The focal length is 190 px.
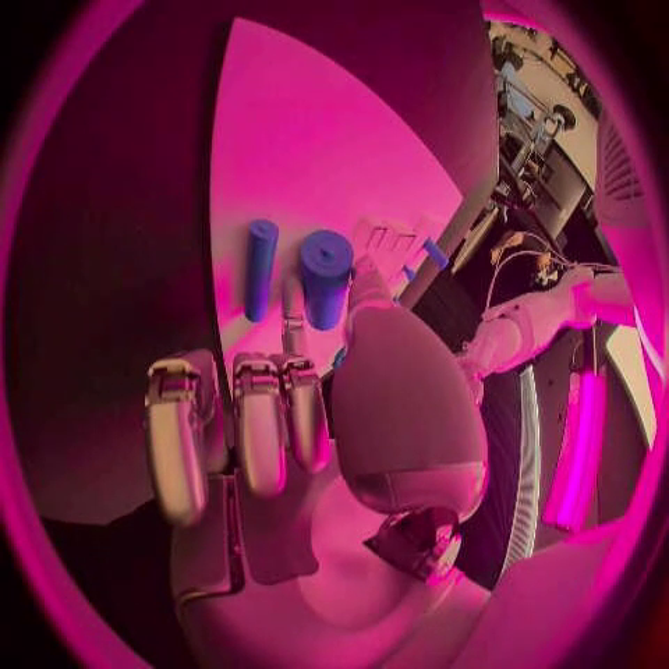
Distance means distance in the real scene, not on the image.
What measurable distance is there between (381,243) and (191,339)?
6.35 inches

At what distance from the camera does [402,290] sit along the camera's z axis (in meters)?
0.37

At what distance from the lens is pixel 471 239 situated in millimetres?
1247

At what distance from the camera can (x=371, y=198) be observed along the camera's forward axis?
13.0cm

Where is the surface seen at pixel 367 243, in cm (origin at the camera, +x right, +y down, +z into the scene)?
(3.0, -5.9, 14.5)

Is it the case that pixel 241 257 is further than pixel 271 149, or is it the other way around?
pixel 241 257

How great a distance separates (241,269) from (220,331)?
0.04m

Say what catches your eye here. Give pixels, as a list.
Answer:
- thick blue cylinder (324, 276)

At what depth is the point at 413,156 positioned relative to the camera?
0.12 m

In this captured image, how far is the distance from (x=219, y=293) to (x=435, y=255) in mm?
275

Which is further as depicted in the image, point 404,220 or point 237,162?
point 404,220

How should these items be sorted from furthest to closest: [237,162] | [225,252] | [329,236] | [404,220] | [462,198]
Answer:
[462,198] → [404,220] → [329,236] → [225,252] → [237,162]

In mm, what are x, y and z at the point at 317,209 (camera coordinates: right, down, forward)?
(-8, -61, 107)

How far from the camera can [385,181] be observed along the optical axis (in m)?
0.12

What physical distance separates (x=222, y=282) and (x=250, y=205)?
39 mm

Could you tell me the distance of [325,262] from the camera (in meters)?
0.12

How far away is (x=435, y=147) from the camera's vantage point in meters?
0.13

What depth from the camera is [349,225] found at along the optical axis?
135mm
